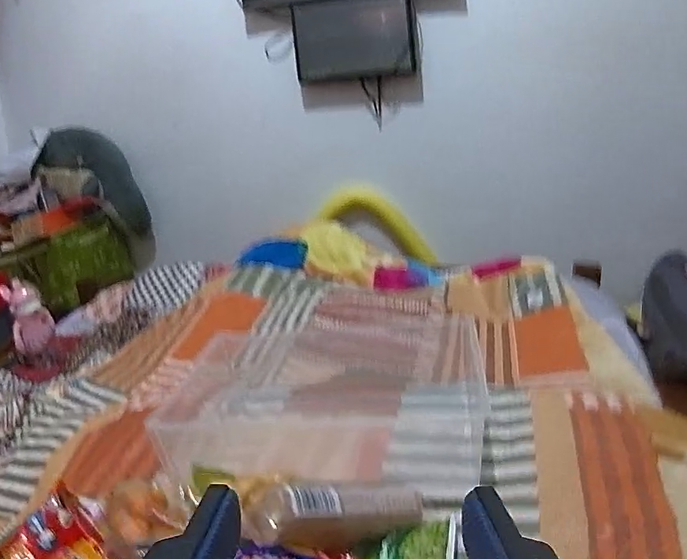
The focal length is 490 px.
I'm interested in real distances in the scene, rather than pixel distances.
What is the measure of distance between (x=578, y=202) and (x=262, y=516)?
161.5 cm

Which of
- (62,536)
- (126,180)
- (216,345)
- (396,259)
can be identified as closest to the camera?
(62,536)

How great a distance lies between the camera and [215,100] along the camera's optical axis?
168.5cm

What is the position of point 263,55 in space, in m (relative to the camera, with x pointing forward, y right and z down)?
(1.599, -0.279, -0.812)

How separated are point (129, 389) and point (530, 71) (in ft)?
4.86

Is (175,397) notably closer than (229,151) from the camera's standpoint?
Yes

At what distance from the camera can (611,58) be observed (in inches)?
52.85

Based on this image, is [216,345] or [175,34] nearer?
[216,345]

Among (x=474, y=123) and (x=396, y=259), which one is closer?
(x=396, y=259)

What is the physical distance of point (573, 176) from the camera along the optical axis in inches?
59.83

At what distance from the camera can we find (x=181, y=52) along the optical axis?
1639 mm

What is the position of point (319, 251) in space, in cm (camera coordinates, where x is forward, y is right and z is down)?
(99.6, -4.9, -5.8)

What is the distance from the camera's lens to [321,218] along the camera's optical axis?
1.75 metres

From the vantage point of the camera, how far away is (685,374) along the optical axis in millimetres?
1271

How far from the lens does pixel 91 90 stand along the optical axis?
68.69 inches

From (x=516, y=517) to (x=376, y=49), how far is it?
1480 mm

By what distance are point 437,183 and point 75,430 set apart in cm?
139.3

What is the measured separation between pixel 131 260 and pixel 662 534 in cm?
207.3

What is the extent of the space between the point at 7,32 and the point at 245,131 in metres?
1.42

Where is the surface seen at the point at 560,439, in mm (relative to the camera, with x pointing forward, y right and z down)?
(348, 176, 122)

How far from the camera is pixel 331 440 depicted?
0.31 meters

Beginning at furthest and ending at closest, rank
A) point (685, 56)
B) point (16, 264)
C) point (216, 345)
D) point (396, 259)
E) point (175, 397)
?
point (16, 264)
point (685, 56)
point (396, 259)
point (216, 345)
point (175, 397)

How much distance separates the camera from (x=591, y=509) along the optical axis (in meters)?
0.27
